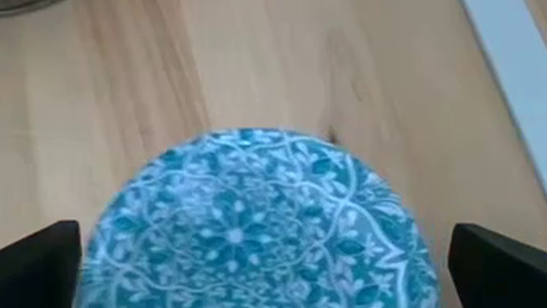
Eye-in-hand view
* **the point at (447, 244) depth estimate:** 12.6 cm.
* **distance camera to the point at (212, 152):** 8.9 cm.
* **the point at (544, 118) camera range:** 13.6 cm.
